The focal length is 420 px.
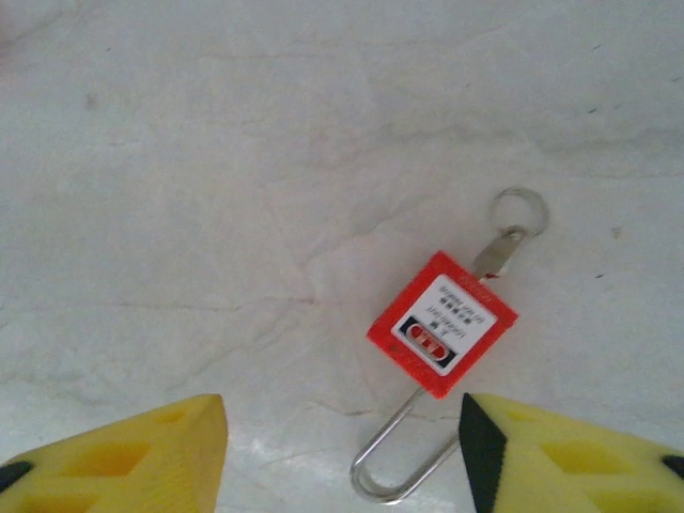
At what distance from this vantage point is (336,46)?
187 mm

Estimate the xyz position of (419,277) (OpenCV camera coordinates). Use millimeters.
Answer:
(32, 7, 162)

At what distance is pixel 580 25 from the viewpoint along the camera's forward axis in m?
0.168

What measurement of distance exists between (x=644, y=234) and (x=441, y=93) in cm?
9.9

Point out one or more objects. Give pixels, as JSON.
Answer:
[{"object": "ring", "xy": [546, 214]}]

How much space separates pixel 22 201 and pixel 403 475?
235mm

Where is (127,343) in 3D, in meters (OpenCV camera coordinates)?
(-0.105, 0.043, 0.209)

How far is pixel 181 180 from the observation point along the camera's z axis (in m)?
0.202

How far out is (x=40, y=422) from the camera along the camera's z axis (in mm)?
219

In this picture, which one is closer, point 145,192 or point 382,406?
point 382,406

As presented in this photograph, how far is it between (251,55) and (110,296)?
0.137m

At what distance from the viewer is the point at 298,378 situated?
0.192 metres

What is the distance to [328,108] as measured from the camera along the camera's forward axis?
7.39 inches

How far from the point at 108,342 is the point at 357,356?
0.127 metres

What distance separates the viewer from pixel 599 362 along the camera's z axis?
16.8 cm

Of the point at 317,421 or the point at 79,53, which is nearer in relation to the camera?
the point at 317,421

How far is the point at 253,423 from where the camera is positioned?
0.196 m
